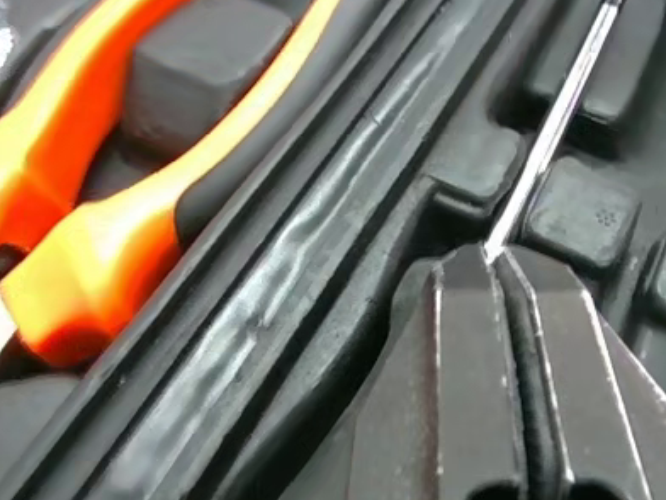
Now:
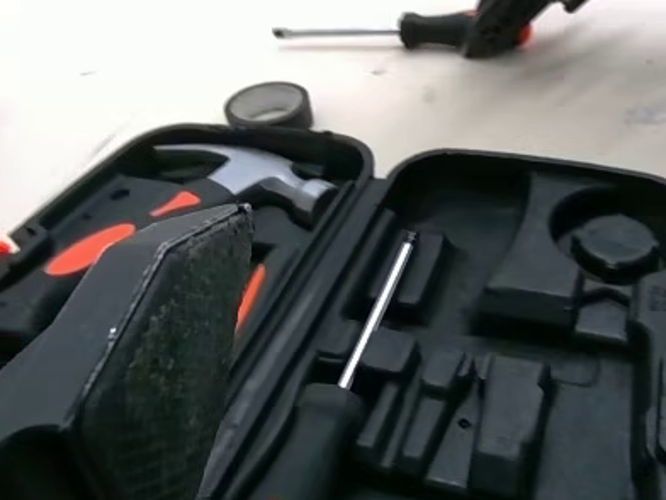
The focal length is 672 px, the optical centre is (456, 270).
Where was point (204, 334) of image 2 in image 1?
on the gripper
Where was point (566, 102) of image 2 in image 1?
out of view
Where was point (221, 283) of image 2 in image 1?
on the gripper
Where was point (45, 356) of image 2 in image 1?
on the gripper
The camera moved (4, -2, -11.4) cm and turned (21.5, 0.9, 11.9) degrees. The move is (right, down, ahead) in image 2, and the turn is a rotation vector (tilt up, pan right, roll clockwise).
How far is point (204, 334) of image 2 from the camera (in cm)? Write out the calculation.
In image 1: it moves with the camera, so can't triangulate
Estimated depth: about 7.9 cm
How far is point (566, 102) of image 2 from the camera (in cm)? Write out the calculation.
In image 1: out of view, so can't triangulate
Estimated depth: about 41.9 cm
